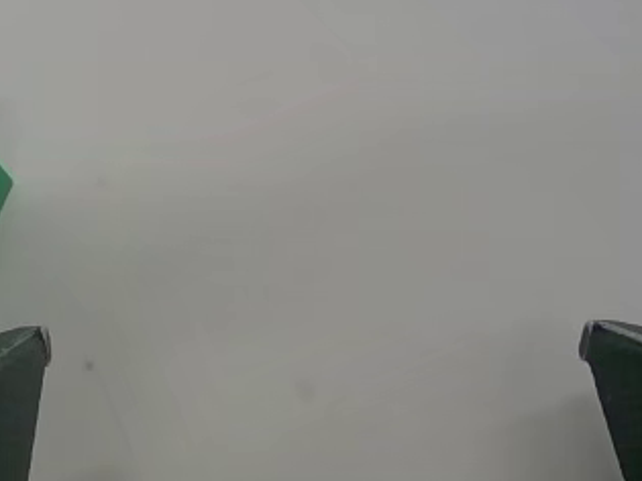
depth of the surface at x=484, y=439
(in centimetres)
Approx. 10.9 centimetres

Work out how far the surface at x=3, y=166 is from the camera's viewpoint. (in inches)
Approx. 5.8 inches

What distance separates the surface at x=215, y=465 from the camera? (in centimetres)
Approx. 11.1 centimetres

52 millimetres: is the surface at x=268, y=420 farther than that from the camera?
Yes

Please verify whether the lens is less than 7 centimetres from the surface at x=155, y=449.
No

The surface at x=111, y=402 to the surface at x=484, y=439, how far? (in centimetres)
Approx. 5.4 centimetres

